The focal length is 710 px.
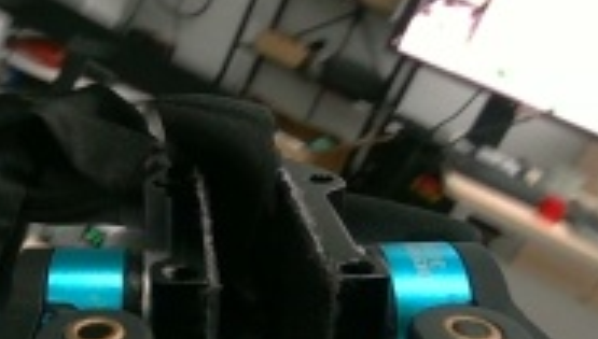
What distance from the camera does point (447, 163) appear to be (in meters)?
1.545

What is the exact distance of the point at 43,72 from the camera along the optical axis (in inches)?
103.77

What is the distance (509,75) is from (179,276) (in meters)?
1.655

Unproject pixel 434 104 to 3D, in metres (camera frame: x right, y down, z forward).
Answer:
(0.547, -0.267, 3.109)

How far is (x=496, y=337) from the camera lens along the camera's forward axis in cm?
7.1

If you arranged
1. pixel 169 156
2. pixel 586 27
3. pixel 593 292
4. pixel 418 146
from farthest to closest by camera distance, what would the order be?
pixel 418 146 > pixel 593 292 > pixel 586 27 > pixel 169 156

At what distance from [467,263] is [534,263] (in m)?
1.931

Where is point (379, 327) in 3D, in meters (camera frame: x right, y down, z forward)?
(0.009, 0.018, 0.080)

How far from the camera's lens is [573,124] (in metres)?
1.655

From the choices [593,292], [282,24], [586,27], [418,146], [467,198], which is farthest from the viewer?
[282,24]

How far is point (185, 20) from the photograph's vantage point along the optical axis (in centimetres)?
349.1

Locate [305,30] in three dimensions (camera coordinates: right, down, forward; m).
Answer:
(0.015, -0.652, 3.398)

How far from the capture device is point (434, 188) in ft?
8.973

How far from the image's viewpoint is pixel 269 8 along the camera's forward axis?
11.184 feet

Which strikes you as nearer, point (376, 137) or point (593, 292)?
point (593, 292)

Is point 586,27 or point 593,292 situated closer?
point 586,27

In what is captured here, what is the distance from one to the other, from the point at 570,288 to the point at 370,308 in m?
1.914

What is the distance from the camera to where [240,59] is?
337.7 cm

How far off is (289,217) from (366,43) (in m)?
3.271

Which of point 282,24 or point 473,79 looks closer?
point 473,79

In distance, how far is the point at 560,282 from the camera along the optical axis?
187.1cm

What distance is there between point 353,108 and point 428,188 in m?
0.628

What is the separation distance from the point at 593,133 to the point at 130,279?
5.574 ft
